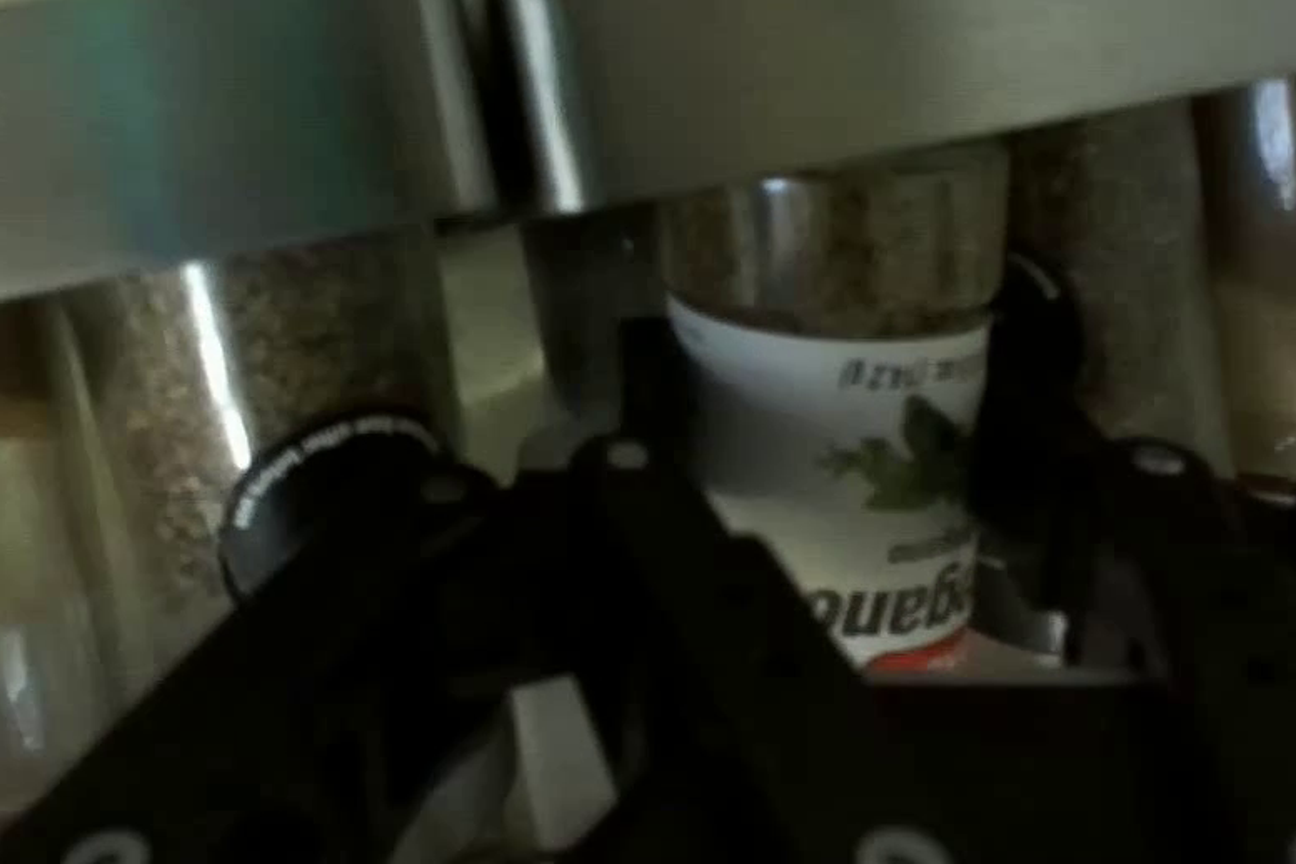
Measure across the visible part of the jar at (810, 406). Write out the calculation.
Actual size ≈ 3.3 cm
Edge pixels: (696, 406), (978, 406)
Size in pixels = 978 − 696 = 282 px
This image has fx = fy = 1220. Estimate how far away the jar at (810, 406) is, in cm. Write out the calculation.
Depth = focal length × actual size / size in pixels = 1220 × 3.3 / 282 = 14.3 cm
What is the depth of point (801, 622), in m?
0.093
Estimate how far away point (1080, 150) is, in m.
0.163
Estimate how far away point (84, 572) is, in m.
0.143
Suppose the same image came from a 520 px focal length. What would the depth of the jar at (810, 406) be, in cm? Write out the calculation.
Depth = focal length × actual size / size in pixels = 520 × 3.3 / 282 = 6.1 cm
